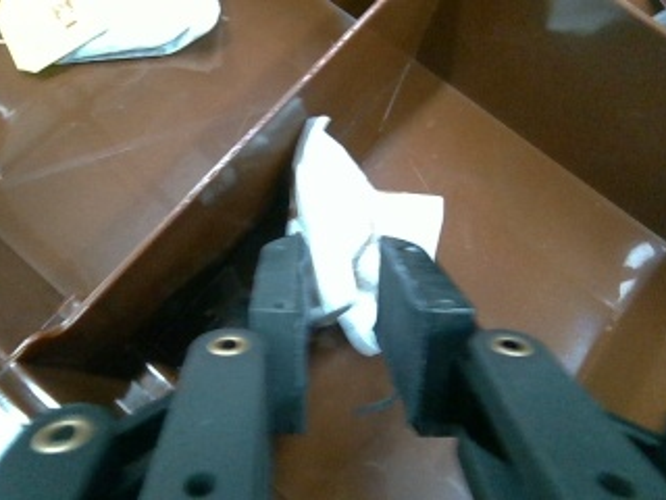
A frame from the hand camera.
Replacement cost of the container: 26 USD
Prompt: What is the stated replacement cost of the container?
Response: 26 USD

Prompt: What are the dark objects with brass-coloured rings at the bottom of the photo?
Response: The jaws of a gripper

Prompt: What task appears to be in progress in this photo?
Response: A gripper appears to be picking up or placing a small item in a compartment.

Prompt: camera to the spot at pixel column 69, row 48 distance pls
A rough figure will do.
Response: Somewhere near 12 centimeters.

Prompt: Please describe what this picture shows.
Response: The picture shows a dark gripper closing around a crumpled white item inside a glossy brown compartmented container, with a pale yellow piece and a whitish item in the adjacent compartment.

